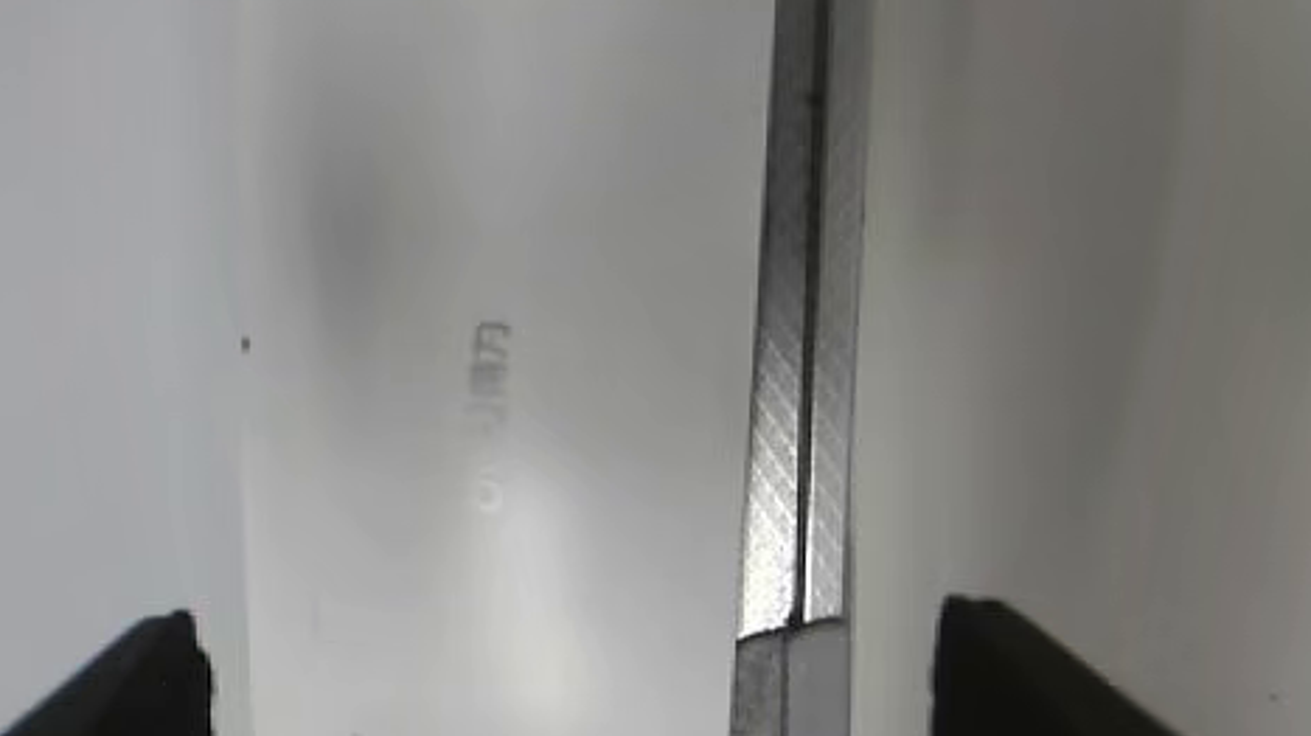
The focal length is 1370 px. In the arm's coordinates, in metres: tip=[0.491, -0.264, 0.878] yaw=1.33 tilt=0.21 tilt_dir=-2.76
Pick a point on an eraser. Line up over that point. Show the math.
Eraser: at (501, 335)
Where the gripper would land: (605, 515)
Error right in the image ≈ -0.013 m
Error up in the image ≈ 0.023 m
Image right, in the arm's axes = (cos(yaw), sin(yaw)) = (cos(1.33), sin(1.33)) = (0.238, 0.971)
Image up, in the arm's axes = (-sin(yaw), cos(yaw)) = (-0.971, 0.238)
Move = error right * image right + error up * image up = -0.013 * (0.238, 0.971) + 0.023 * (-0.971, 0.238) = (-0.025, -0.007) m
Goal = tip + move = (0.491, -0.264) + (-0.025, -0.007) = (0.466, -0.271) m
Distance to move = sqrt((-0.025)^2 + (-0.007)^2) = 0.026 m
Lined up before moving (within 0.02 m)? 0.026 >= 0.02, so no
